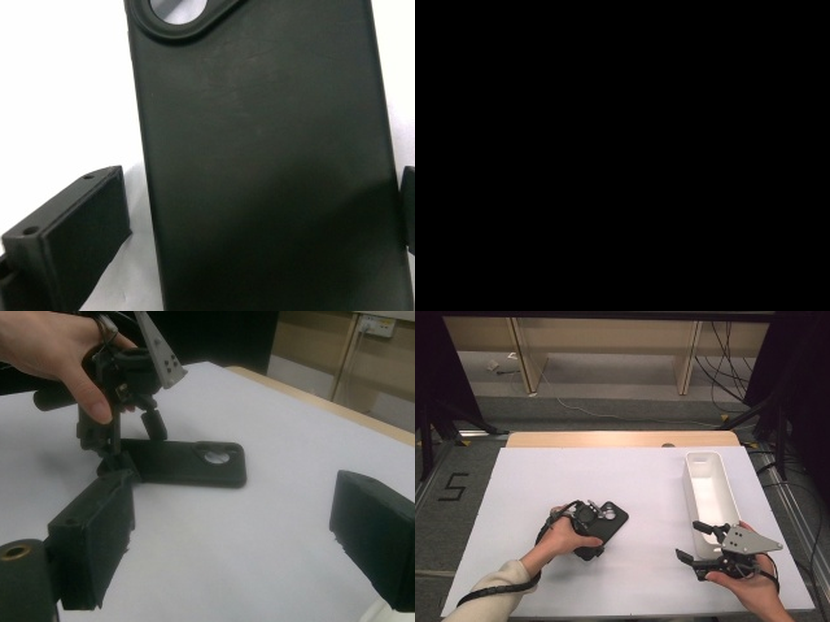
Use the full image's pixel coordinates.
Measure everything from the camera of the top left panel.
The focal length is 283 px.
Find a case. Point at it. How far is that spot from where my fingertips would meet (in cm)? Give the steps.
Where the fingertips would meet: pixel (261, 174), depth ≈ 11.4 cm
Case: pixel (267, 161), depth ≈ 8.0 cm
Forward = object depth - fingertip depth = 8.0 - 11.4 = -3.4 cm
Right of the fingertips ≈ -0.1 cm
Down from the fingertips ≈ -0.6 cm
Distance = √(forward² + right² + down²) = √((-3.4)² + (-0.1)² + (-0.6)²) = 3.5 cm
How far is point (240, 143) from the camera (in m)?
0.080
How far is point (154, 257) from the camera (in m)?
0.097
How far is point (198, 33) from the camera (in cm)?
8.7
